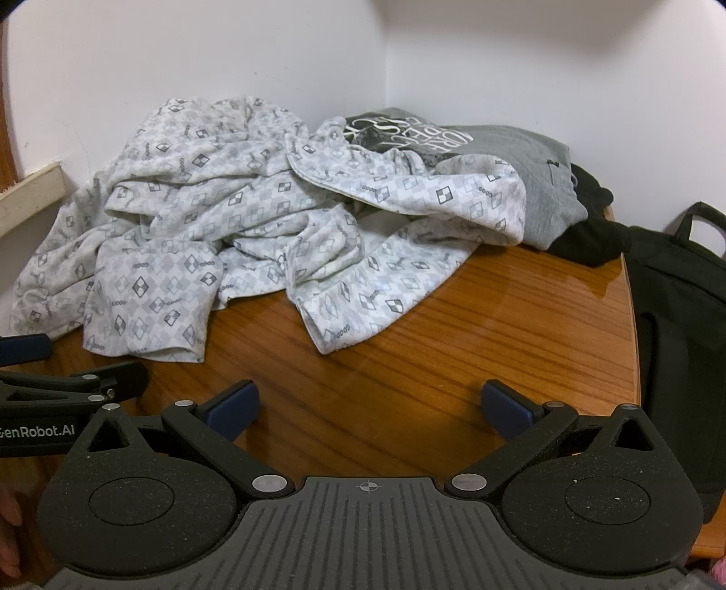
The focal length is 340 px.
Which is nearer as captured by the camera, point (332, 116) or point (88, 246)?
point (88, 246)

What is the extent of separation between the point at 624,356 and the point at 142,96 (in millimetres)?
444

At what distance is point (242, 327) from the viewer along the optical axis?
19.1cm

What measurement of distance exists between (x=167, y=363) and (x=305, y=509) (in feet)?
0.510

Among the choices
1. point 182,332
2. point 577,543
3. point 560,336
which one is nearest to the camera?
point 577,543

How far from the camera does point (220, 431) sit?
9.6cm

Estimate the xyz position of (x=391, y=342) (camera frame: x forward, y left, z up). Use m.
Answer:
(0.183, -0.011, -0.020)

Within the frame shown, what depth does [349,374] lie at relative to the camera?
167 millimetres

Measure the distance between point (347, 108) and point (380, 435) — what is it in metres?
0.504

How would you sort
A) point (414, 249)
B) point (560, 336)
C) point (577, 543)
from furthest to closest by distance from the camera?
point (414, 249) → point (560, 336) → point (577, 543)

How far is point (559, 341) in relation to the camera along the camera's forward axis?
0.180m

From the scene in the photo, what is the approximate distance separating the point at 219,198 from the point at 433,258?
15.2 cm

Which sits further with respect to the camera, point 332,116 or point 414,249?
point 332,116

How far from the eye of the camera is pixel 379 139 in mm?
374

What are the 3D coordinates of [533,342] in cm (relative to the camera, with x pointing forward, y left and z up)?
(18.1, -9.4, -2.1)

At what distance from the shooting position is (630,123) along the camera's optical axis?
1.162ft

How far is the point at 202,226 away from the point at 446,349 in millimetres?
180

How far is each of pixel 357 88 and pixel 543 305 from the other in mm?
470

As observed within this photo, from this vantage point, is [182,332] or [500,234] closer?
[182,332]

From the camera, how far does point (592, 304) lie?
0.207 meters

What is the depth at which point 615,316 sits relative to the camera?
0.197 metres

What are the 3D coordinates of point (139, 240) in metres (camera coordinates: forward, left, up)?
(0.202, 0.169, 0.047)

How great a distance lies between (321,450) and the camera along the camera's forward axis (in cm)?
13.5
